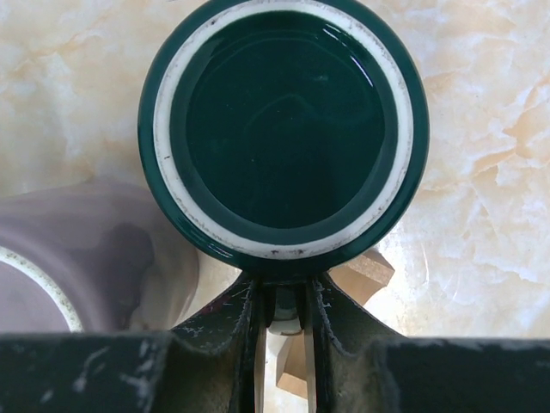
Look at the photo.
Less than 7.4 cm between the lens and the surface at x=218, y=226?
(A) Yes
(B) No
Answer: B
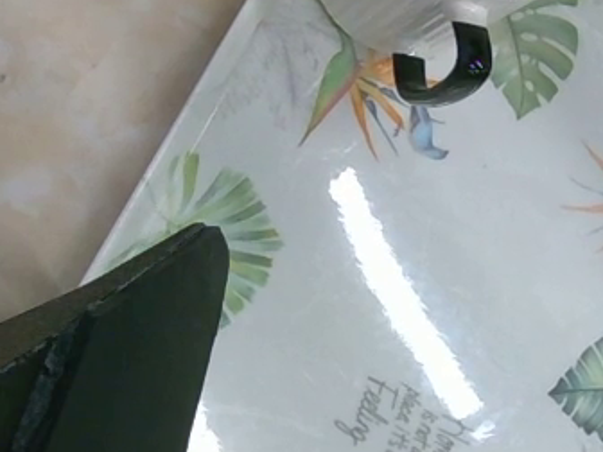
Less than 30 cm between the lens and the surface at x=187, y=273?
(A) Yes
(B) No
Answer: A
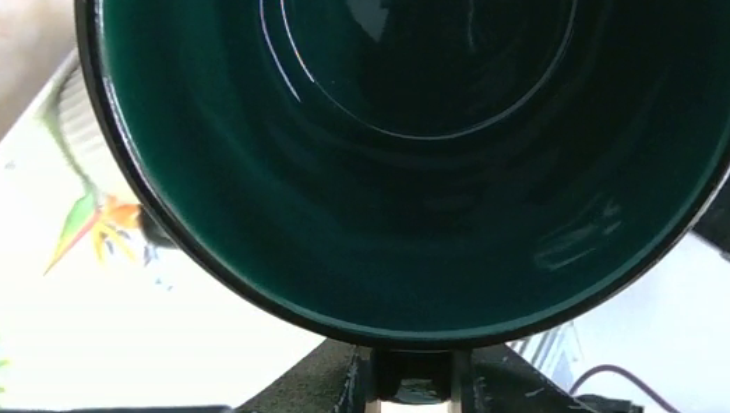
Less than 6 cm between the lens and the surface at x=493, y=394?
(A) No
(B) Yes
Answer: A
